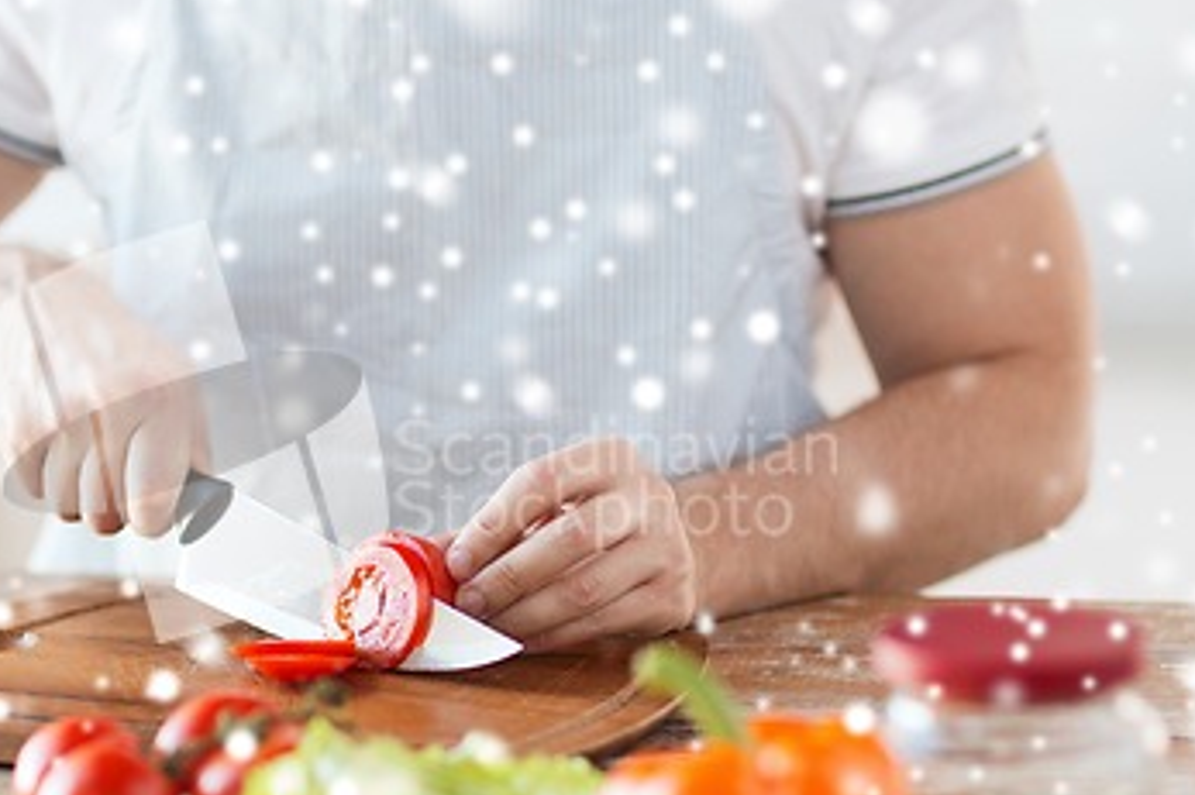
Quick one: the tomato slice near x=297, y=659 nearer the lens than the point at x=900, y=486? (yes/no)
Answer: yes
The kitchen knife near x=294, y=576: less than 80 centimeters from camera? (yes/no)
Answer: no
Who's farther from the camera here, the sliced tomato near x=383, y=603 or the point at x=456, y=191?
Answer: the point at x=456, y=191
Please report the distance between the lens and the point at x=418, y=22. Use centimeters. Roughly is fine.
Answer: approximately 203 centimeters
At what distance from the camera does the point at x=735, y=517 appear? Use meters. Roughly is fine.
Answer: approximately 1.86 meters
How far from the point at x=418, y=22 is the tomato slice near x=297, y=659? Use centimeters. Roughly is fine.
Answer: approximately 54 centimeters
